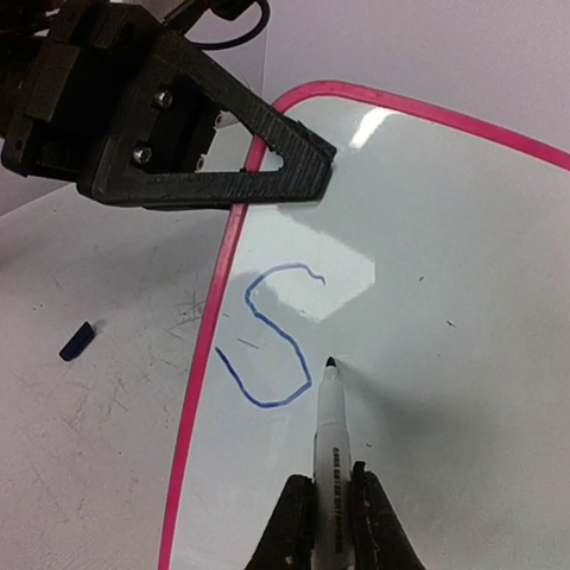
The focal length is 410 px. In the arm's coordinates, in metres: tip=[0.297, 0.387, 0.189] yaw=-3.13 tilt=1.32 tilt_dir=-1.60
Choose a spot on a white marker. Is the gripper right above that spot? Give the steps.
White marker: at (334, 551)
Where the gripper would land: (338, 490)
Gap right in the image ≈ -0.003 m
Gap up in the image ≈ -0.019 m
Image right, in the arm's axes = (cos(yaw), sin(yaw)) = (cos(-3.13), sin(-3.13)) = (-1.000, -0.012)
Image up, in the arm's axes = (-sin(yaw), cos(yaw)) = (0.012, -1.000)
Move = gap right · image right + gap up · image up = -0.003 · (-1.000, -0.012) + (-0.019) · (0.012, -1.000) = (0.003, 0.019) m
Target = tip + move = (0.297, 0.387) + (0.003, 0.019) = (0.300, 0.406) m
Distance to move = √(0.003² + 0.019²) = 0.019 m
Lined up (within 0.02 m)? 0.019 < 0.02, so yes
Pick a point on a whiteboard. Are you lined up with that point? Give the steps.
Whiteboard: at (513, 305)
Where the gripper would land: (338, 490)
Gap right in the image ≈ 0.060 m
Gap up in the image ≈ 0.057 m
Image right, in the arm's axes = (cos(yaw), sin(yaw)) = (cos(-3.13), sin(-3.13)) = (-1.000, -0.012)
Image up, in the arm's axes = (-sin(yaw), cos(yaw)) = (0.012, -1.000)
Move = gap right · image right + gap up · image up = 0.060 · (-1.000, -0.012) + 0.057 · (0.012, -1.000) = (-0.059, -0.058) m
Target = tip + move = (0.297, 0.387) + (-0.059, -0.058) = (0.238, 0.329) m
Distance to move = √((-0.059)² + (-0.058)²) = 0.083 m
Lined up (within 0.02 m)? 0.083 ≥ 0.02, so no
